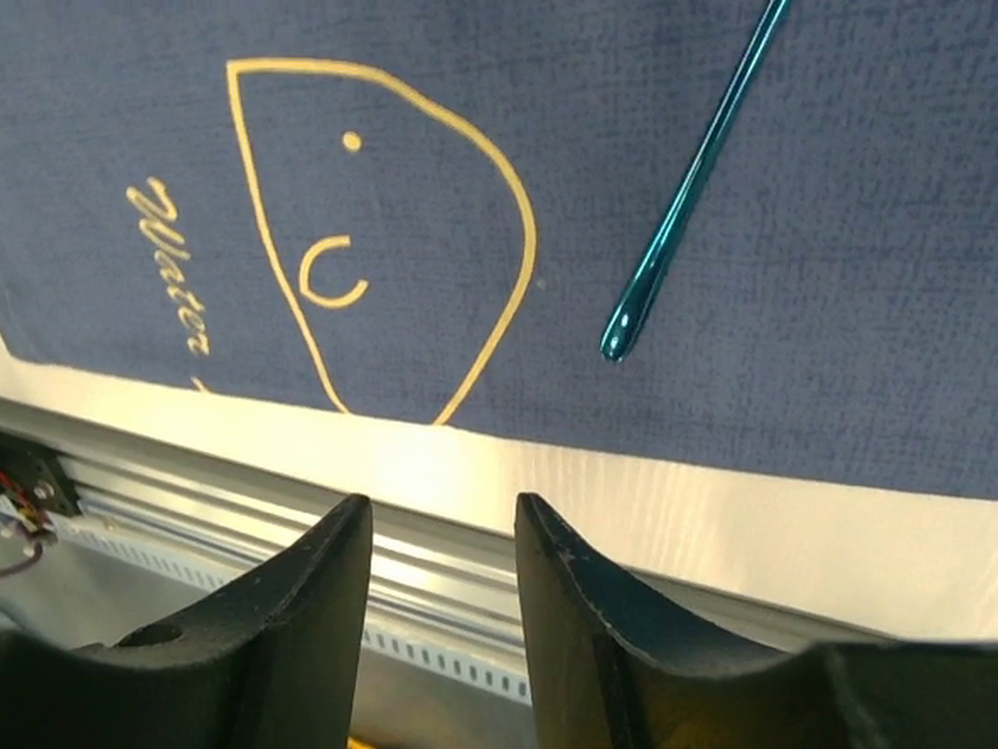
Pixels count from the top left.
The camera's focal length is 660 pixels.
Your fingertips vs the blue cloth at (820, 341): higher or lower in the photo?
lower
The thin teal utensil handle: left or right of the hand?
right
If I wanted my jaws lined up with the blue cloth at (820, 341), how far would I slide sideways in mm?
right by 116 mm
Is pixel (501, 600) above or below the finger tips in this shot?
below
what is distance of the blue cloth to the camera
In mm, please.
202 mm
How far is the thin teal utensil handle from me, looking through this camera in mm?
225 mm
